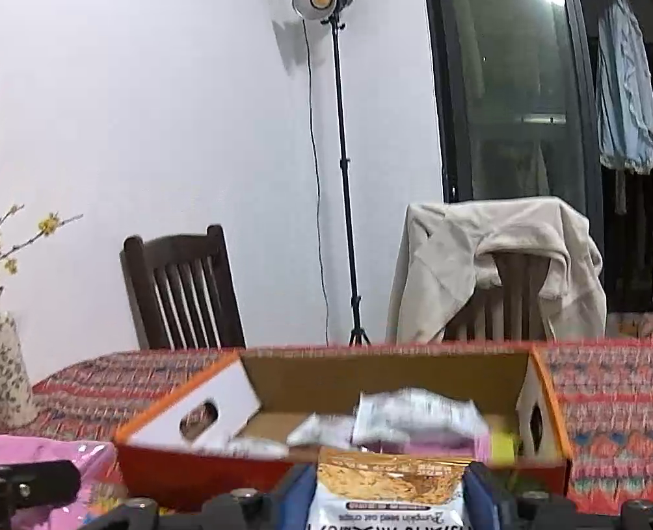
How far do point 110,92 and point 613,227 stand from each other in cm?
298.4

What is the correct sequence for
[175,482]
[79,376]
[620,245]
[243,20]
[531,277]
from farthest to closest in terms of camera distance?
[620,245] → [243,20] → [531,277] → [79,376] → [175,482]

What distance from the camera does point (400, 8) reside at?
1.92 m

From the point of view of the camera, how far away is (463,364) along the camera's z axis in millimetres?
465

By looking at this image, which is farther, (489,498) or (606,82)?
(606,82)

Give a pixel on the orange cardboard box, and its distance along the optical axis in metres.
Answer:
(161, 467), 0.316 metres

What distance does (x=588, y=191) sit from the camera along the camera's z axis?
1844 millimetres

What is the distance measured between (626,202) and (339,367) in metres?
3.05

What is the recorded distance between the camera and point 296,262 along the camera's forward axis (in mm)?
1844

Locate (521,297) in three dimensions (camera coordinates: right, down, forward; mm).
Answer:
(513, 75, 1209)

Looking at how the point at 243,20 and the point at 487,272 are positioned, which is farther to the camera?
the point at 243,20

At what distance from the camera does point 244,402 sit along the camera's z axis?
519 mm

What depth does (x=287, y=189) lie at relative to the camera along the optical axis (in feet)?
5.99

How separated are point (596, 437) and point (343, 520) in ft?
1.22

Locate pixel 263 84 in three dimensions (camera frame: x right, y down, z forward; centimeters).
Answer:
(-24.8, -68.1, 171.9)

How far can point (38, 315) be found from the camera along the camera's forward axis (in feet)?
2.56

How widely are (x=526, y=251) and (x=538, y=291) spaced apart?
11.2cm

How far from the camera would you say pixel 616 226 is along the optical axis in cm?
280.3
